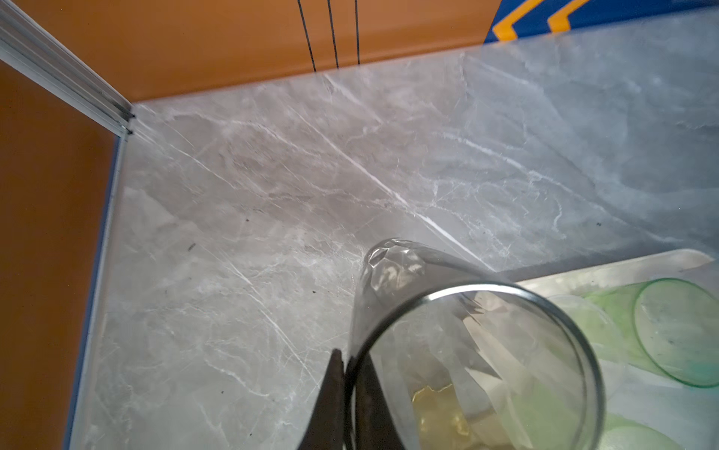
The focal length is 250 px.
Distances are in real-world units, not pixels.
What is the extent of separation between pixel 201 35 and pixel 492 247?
461mm

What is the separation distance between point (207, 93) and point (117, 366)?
0.37 meters

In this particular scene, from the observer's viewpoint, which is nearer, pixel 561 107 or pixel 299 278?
pixel 299 278

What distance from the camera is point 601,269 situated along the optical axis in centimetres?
27.8

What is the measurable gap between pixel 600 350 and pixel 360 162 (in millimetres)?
292

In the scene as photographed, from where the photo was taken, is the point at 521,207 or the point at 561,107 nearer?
the point at 521,207

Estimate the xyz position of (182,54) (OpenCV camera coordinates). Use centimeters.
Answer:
(-24.5, -22.5, 36.8)

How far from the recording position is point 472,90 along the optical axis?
0.36 meters

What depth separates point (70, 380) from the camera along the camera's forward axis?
0.30 metres

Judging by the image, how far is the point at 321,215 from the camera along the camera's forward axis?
32.8cm

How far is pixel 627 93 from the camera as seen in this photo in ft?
1.12

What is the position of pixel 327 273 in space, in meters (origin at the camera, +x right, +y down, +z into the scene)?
(-0.028, 0.061, 0.307)

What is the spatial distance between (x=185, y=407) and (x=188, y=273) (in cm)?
13.9

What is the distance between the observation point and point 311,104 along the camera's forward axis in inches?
14.84

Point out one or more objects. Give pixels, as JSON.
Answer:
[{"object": "smoky grey glass", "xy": [466, 351]}]

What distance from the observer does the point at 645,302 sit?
20.0cm

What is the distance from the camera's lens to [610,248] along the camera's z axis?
11.38 inches

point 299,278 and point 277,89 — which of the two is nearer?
point 299,278
